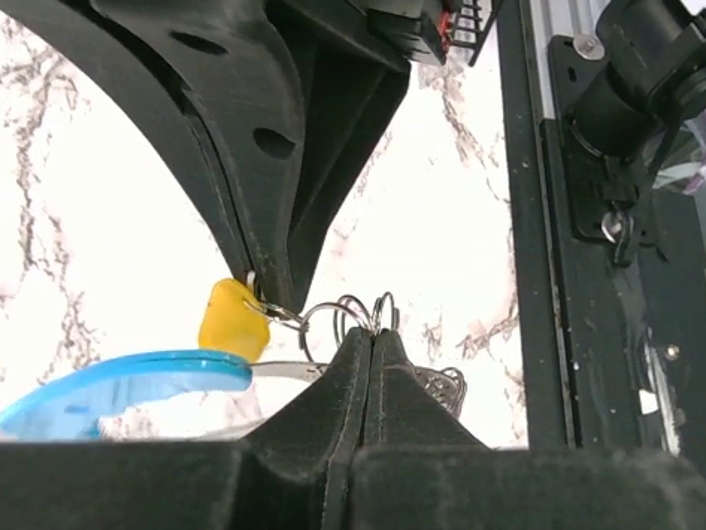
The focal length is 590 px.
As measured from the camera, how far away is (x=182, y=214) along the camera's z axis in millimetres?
379

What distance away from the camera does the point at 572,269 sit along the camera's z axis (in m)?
0.412

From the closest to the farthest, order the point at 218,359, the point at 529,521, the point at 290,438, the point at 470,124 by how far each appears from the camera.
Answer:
the point at 529,521, the point at 290,438, the point at 218,359, the point at 470,124

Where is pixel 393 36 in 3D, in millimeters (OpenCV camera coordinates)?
(8, -47, 121)

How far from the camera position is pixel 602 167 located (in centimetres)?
44.3

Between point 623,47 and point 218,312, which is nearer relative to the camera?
point 218,312

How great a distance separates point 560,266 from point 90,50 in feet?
1.221

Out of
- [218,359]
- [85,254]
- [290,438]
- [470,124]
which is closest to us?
[290,438]

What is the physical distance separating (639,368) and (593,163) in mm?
161

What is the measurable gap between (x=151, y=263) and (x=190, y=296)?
31 mm

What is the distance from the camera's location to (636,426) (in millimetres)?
370

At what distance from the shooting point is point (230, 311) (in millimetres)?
162

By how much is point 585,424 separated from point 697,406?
8.7cm

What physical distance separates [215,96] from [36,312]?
29.1cm

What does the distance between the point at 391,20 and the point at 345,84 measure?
29mm

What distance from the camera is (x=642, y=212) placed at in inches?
17.05

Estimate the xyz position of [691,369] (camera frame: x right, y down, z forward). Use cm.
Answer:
(23.9, 7.4, 39.0)

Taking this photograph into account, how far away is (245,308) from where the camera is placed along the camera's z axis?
0.531 ft

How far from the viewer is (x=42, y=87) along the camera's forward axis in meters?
0.400

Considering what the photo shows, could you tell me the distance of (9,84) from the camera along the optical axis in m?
0.397

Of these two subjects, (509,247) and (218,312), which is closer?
(218,312)

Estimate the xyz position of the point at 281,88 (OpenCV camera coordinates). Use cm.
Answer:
(-1.1, -2.7, 9.0)

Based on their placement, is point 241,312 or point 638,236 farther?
point 638,236
